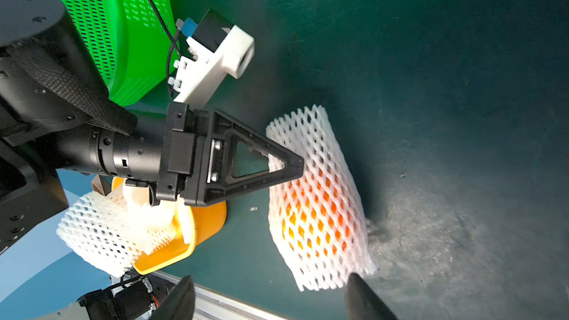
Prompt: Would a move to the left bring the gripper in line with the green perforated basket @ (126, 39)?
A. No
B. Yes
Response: B

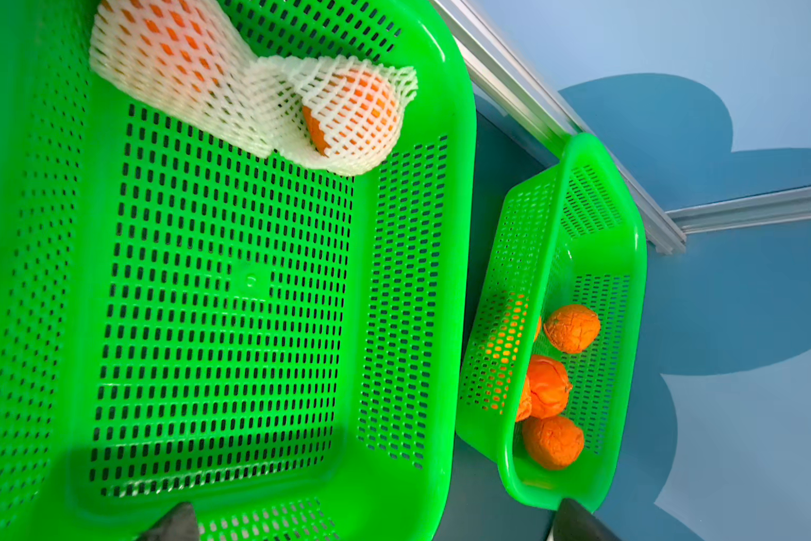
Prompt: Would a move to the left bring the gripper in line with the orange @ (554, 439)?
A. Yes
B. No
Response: B

